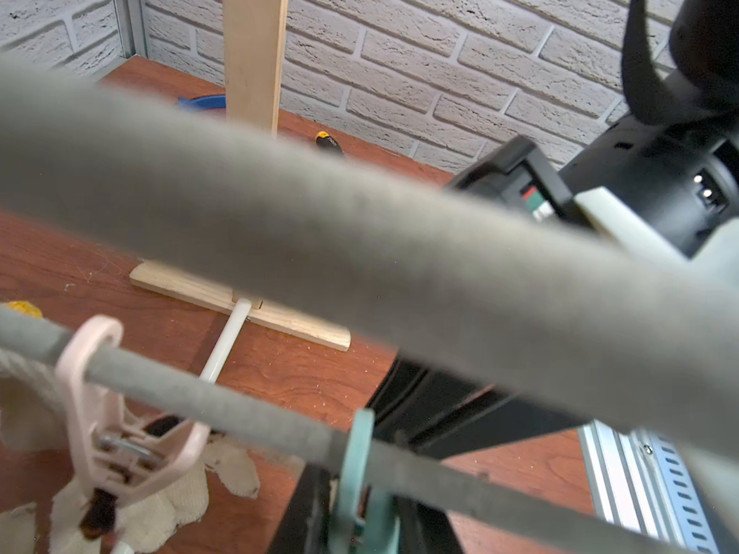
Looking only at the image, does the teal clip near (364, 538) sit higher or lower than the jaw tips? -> lower
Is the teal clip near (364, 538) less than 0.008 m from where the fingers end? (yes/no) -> no
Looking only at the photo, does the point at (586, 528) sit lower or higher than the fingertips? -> lower
